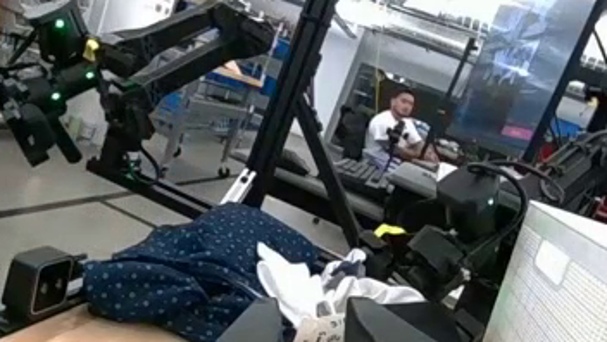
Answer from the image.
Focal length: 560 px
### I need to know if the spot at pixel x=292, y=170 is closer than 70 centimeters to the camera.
no

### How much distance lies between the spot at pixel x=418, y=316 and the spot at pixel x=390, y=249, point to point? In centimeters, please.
16.2 centimeters

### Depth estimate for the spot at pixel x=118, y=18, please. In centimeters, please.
457.2 centimeters

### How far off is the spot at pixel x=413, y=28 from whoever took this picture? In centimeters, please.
500.0 centimeters

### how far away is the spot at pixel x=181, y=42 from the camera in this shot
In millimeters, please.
944 millimeters

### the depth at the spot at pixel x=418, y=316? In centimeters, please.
51.4 centimeters

